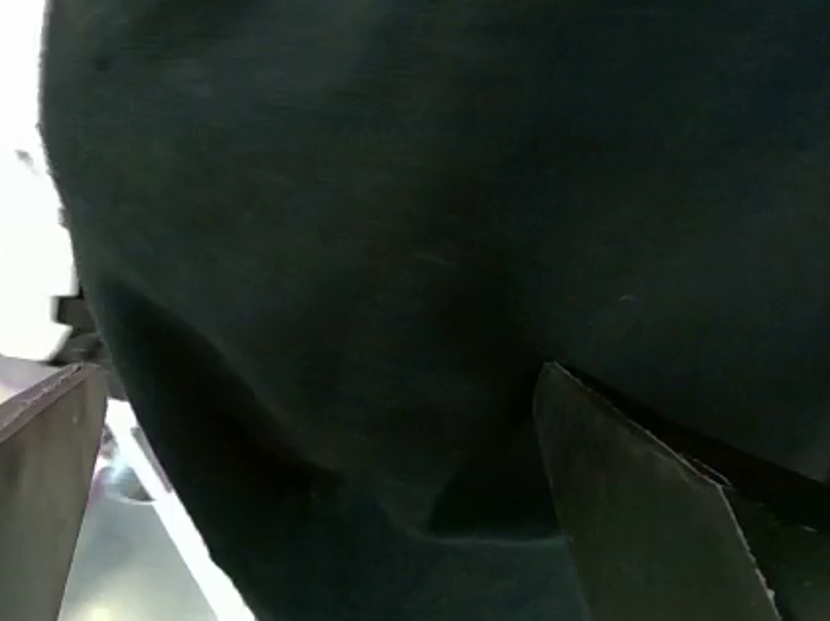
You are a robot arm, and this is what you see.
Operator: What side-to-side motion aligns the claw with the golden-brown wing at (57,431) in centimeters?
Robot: I can't spot any golden-brown wing.
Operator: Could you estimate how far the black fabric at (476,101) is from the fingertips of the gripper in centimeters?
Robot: 6.1 cm in a straight line.
